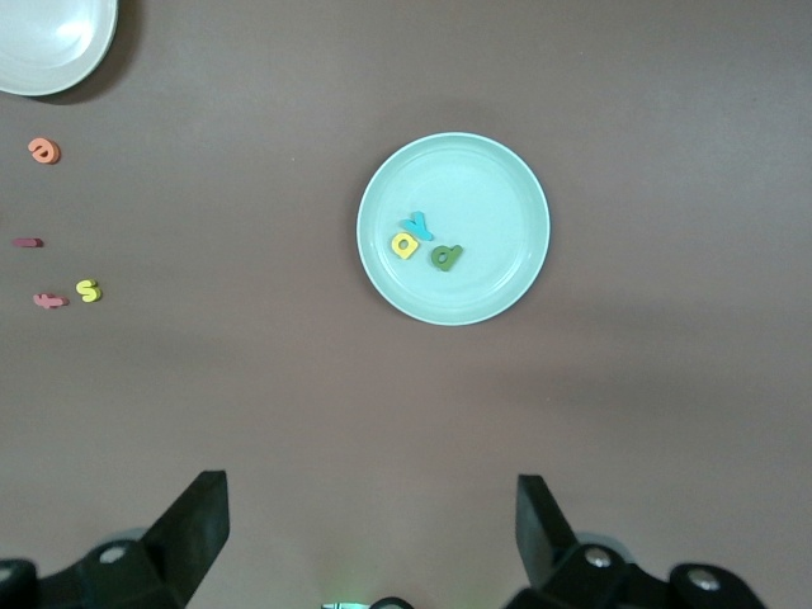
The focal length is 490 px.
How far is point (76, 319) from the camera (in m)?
0.57
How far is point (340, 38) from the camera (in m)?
0.49
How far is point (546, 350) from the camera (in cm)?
56.1
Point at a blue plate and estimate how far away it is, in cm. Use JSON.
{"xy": [477, 196], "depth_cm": 51.6}
